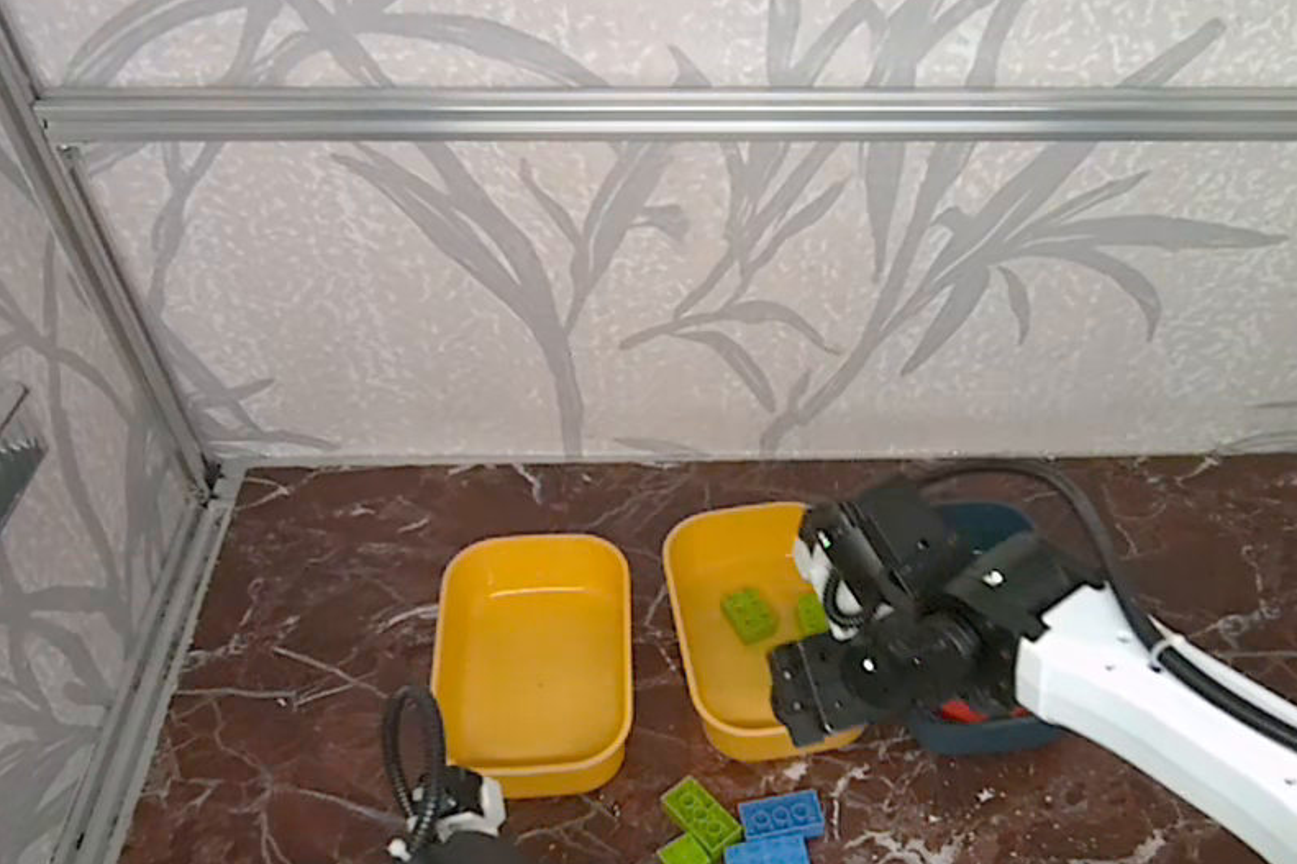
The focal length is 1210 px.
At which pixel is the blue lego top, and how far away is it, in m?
(771, 817), 0.955 m
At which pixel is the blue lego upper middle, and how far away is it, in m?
(763, 856), 0.939 m
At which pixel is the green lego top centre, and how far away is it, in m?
(705, 825), 0.953 m
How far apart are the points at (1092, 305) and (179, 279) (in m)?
0.844
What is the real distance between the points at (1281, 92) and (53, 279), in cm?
103.0
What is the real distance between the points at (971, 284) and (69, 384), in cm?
81.1
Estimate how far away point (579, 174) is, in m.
1.027
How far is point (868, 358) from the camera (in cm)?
118.4
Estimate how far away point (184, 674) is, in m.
1.074
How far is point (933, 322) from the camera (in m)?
1.155
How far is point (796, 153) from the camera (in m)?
1.019
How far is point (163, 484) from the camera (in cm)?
122.9
